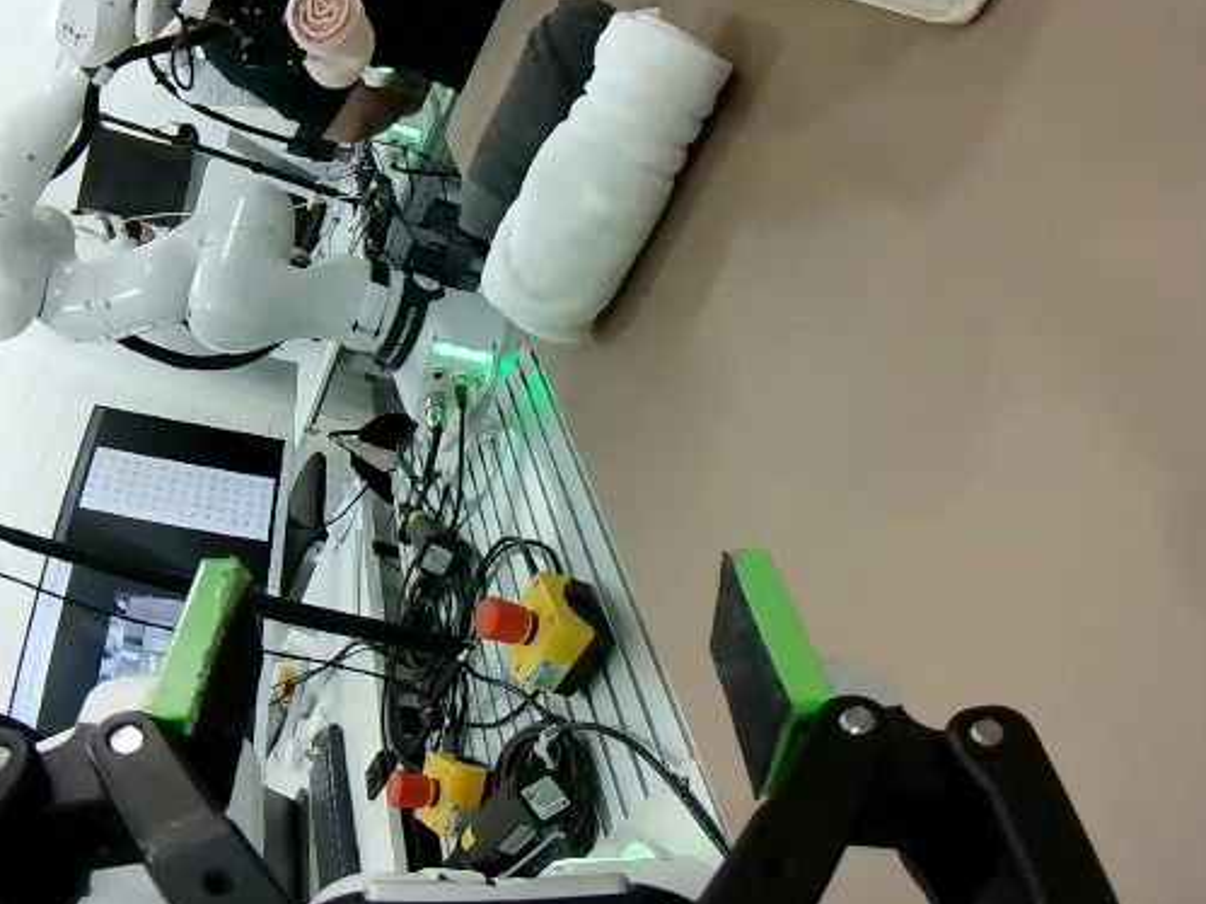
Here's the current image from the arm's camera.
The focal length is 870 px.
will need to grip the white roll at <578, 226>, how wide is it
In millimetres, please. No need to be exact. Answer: 82
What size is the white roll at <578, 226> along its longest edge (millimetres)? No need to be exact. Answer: 206
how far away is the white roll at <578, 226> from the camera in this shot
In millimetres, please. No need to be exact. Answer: 519
